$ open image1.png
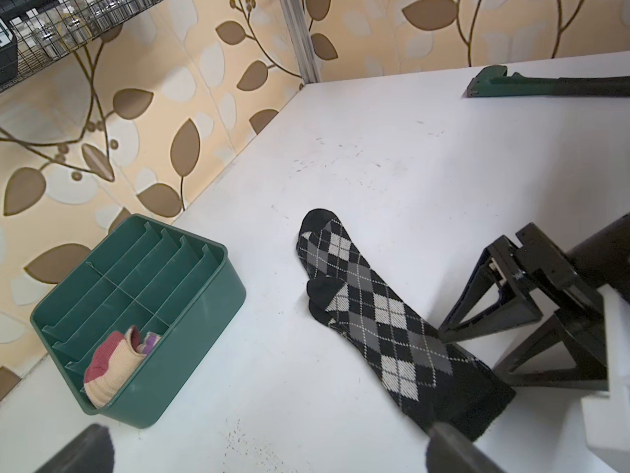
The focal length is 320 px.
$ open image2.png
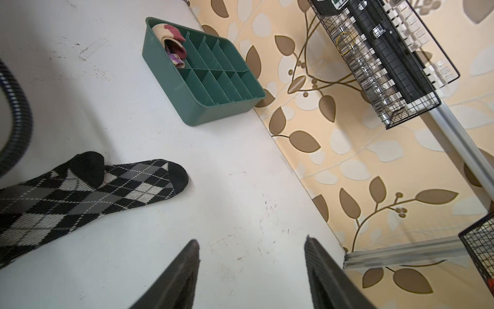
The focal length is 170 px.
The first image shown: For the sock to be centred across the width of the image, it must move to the left.
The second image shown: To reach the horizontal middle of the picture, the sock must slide right.
